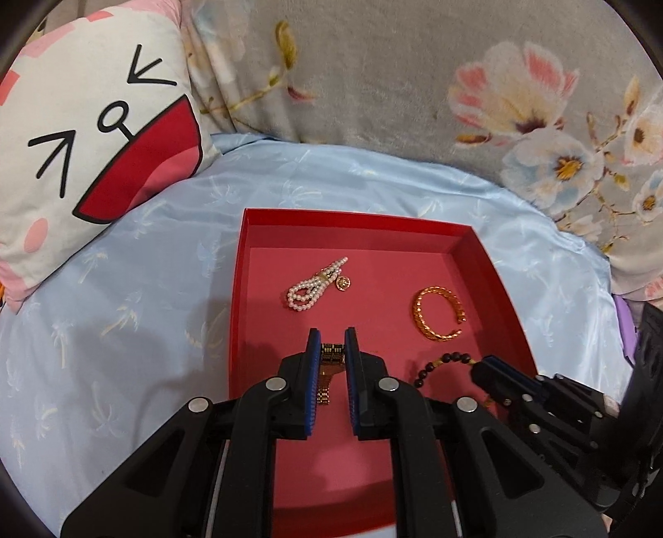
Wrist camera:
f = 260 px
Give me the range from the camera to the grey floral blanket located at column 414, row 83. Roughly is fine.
10 inches
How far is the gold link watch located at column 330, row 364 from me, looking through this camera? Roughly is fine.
5 inches
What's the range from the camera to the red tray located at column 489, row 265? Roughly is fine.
9 inches
